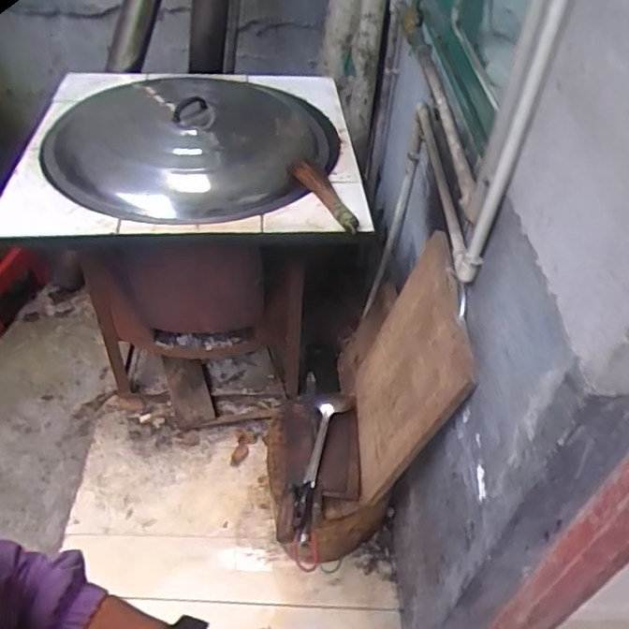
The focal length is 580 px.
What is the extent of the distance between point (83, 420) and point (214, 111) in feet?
2.87

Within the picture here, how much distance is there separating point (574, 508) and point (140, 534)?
1025mm

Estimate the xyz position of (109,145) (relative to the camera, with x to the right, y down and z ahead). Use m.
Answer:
(-0.443, -0.364, 1.253)

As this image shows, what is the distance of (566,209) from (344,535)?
0.88m

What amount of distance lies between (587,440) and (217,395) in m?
1.14

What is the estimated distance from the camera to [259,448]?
1.48 meters

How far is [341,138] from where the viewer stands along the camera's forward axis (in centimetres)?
128.4

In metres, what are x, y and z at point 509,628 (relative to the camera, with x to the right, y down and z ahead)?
(0.303, 0.487, 0.903)

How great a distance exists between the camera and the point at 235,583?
1.29 m

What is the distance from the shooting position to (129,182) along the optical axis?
1.17 metres

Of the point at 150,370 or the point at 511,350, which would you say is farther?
the point at 150,370

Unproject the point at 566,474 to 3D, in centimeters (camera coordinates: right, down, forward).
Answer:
(28.1, 17.8, 64.7)

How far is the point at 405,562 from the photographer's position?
122.4 cm

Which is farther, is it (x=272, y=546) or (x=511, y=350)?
(x=272, y=546)

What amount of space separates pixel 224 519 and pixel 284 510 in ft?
0.91

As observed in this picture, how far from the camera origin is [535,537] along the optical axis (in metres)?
0.75

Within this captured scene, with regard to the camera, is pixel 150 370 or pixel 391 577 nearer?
pixel 391 577

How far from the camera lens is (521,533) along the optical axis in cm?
75.0

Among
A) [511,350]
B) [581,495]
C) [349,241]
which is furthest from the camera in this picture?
[349,241]

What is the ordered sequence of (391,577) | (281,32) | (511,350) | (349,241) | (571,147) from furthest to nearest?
(281,32) → (391,577) → (349,241) → (511,350) → (571,147)

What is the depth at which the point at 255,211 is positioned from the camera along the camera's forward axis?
1.11 m

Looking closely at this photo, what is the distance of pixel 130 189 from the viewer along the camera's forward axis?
116.4cm

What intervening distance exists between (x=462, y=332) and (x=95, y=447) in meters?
1.03
